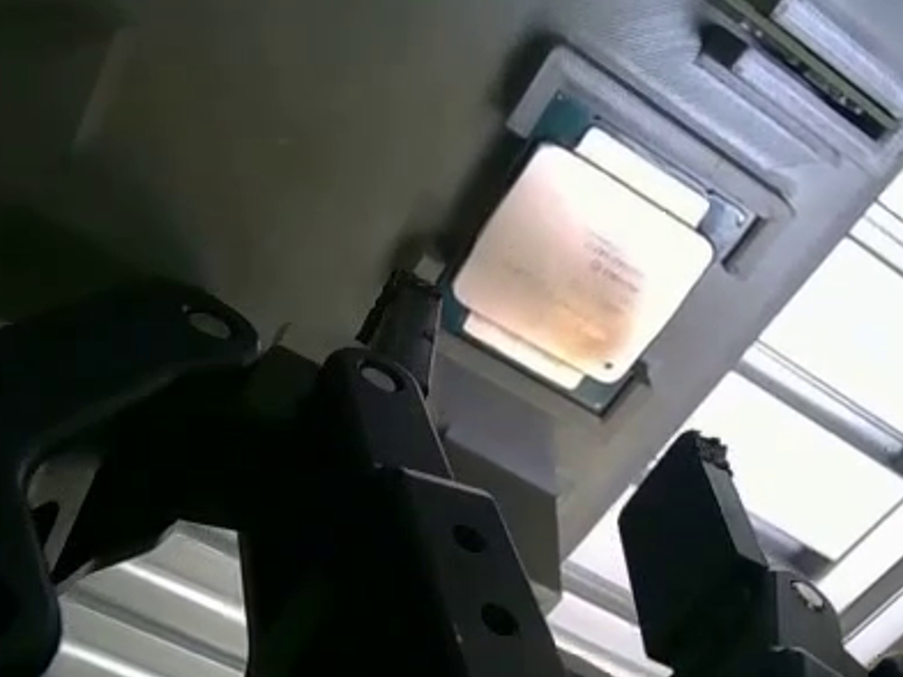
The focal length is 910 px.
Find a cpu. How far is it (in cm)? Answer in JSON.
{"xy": [586, 259], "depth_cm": 17.9}
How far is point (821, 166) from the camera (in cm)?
18.3
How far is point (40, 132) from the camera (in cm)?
18.0
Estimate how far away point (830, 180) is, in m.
0.185
